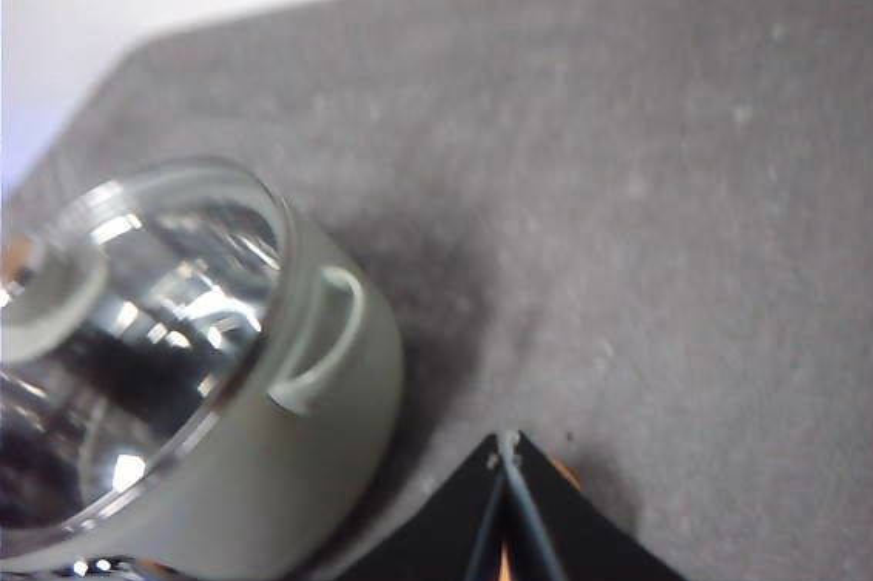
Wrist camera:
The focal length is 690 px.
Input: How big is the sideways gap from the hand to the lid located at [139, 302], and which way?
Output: Left: 22.7 cm.
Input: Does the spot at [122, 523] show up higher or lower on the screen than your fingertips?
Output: Lower.
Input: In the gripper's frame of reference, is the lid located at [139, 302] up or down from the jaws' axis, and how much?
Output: Down: 7.7 cm.
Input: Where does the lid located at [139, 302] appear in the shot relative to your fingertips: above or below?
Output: Above.
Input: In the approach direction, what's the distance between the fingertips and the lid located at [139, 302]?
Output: 29.3 cm.
